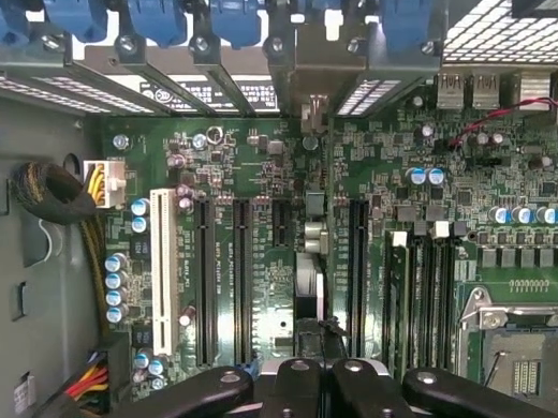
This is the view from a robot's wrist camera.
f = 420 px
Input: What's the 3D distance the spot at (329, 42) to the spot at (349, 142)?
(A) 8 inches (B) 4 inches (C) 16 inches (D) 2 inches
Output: (B)
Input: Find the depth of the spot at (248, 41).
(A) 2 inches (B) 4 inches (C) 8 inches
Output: (B)
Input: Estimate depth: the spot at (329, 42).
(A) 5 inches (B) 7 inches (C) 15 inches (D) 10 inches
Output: (A)
